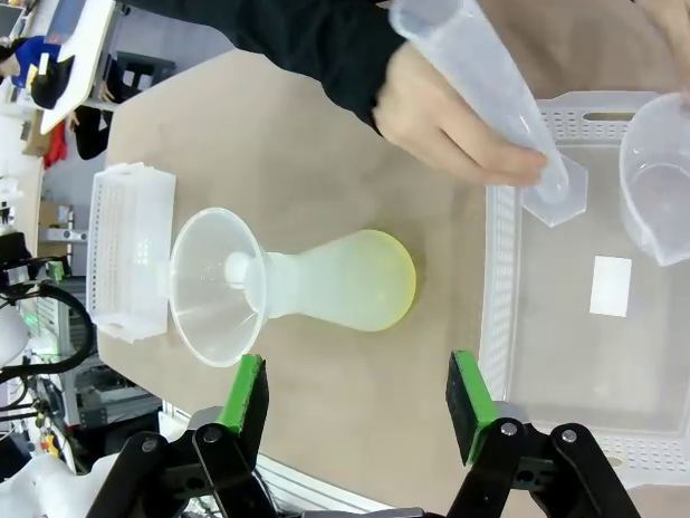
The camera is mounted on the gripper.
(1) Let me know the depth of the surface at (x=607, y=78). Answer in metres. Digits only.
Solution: 0.297
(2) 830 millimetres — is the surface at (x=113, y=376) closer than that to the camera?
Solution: no
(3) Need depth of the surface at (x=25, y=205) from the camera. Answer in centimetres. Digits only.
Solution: 131.2
